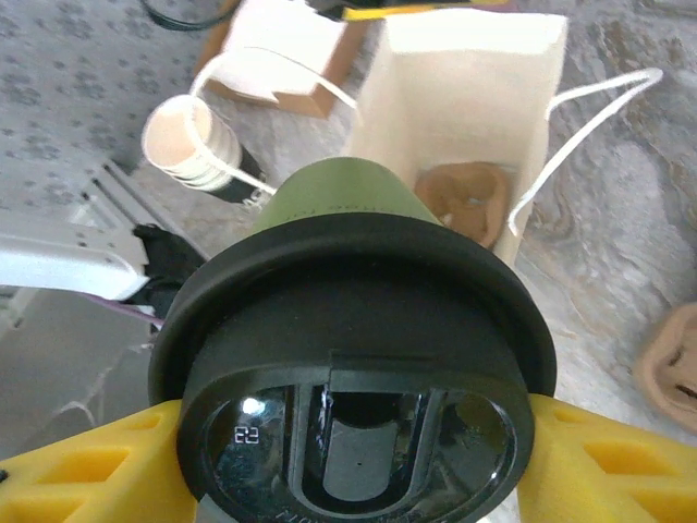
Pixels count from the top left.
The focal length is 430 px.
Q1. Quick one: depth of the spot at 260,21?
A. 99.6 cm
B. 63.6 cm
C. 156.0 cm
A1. B.

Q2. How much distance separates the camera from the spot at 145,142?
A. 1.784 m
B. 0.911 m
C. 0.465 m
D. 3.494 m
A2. C.

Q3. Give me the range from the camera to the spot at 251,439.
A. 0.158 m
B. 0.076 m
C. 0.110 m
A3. B.

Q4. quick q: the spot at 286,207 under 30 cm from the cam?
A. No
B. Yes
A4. B.

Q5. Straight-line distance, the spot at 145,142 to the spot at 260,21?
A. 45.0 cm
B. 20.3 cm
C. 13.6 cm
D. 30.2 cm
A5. D.

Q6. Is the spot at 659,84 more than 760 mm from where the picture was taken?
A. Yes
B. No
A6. B.

